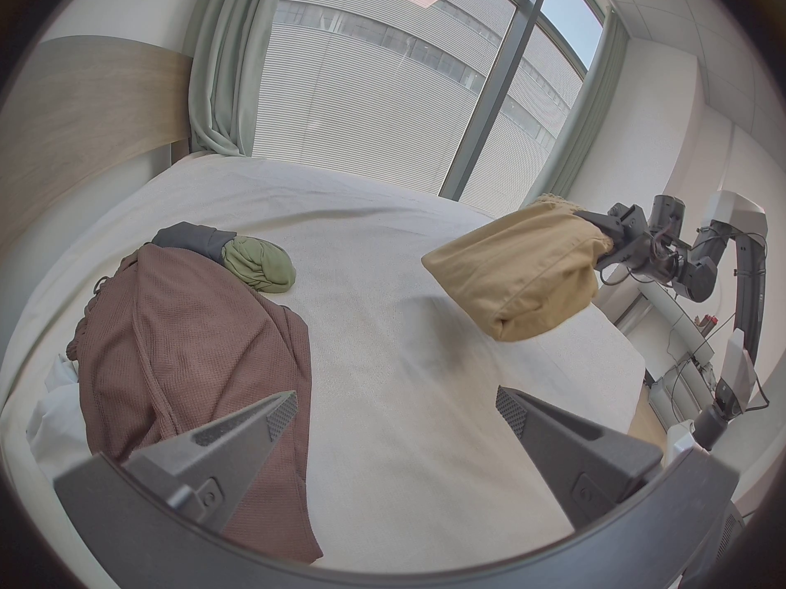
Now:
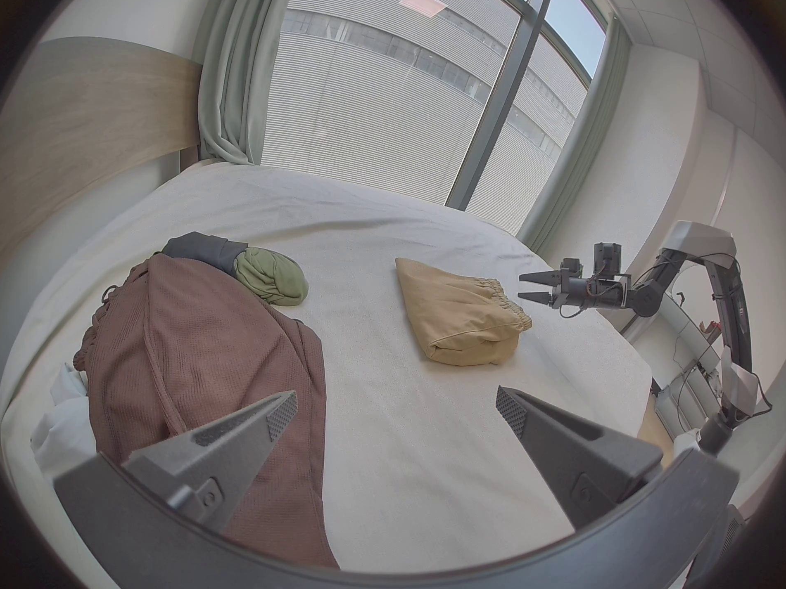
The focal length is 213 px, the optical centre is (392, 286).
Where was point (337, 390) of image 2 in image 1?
[322, 374]
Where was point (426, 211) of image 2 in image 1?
[418, 201]
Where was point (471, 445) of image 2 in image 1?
[458, 430]
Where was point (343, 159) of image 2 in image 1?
[336, 149]
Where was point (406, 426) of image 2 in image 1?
[391, 411]
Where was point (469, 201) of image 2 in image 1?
[463, 191]
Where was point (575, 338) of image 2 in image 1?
[567, 327]
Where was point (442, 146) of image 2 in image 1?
[435, 136]
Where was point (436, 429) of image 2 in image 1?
[422, 413]
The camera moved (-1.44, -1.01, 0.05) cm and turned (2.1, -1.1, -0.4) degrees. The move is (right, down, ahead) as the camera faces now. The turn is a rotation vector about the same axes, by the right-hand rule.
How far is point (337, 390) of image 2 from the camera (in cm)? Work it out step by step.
Match in image 1: (322, 374)
Lens distortion: too large to triangulate
Depth ≈ 23.9 cm
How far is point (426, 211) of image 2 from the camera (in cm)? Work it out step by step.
Match in image 1: (418, 201)
Lens distortion: small
Corrected for the turn = (418, 201) rotated by (-2.1, 1.1, 0.4) degrees = (422, 210)
Disparity in x = 422 − 426 = -4 px, too small to triangulate
Depth ≈ 103.4 cm
